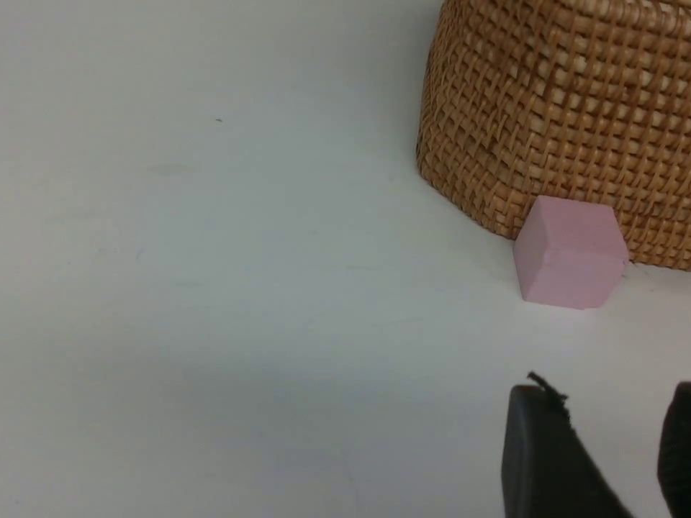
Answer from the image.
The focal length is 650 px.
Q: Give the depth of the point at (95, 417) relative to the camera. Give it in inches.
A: 8.7 in
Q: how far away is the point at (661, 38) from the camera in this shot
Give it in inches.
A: 10.0 in
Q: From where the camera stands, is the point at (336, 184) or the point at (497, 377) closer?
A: The point at (497, 377)
